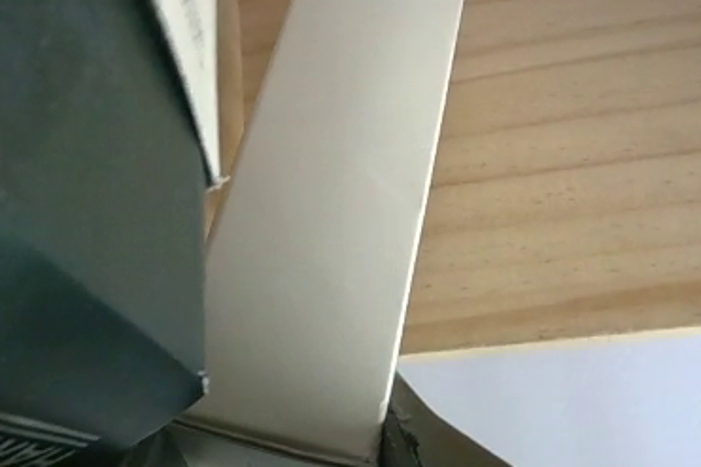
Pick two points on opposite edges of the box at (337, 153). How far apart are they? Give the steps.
Real size ≈ 3.1 cm
Endpoints: (246, 137), (430, 171)
Size in the image = sqrt((430 - 246)^2 + (171 - 137)^2) = 187 px
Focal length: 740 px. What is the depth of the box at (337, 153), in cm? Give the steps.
Depth = focal length * real size / size in the image = 740 * 3.1 / 187 = 12.3 cm
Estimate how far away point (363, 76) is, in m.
0.129
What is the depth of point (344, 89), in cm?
12.8
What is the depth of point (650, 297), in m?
0.178
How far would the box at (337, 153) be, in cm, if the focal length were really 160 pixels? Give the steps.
Depth = focal length * real size / size in the image = 160 * 3.1 / 187 = 2.7 cm
